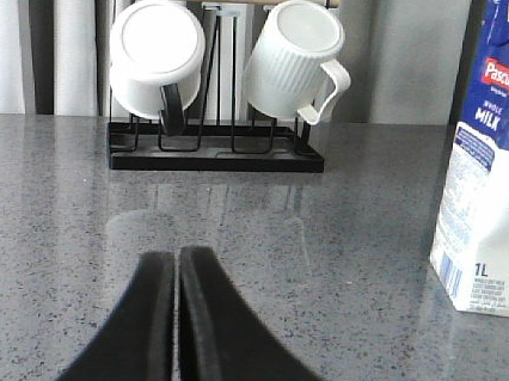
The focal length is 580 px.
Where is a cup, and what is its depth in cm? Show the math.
Position in the image: (292, 65)
Opposite edges: (278, 118), (326, 10)
Size in the image = √((326 − 278)² + (118 − 10)²) = 118 px
Physical size ≈ 11.7 cm
Depth = focal length × physical size / size in the image = 580 × 11.7 / 118 = 57.5 cm
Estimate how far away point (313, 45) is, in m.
0.550
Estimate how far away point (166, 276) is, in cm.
10.0
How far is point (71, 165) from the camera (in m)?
0.585
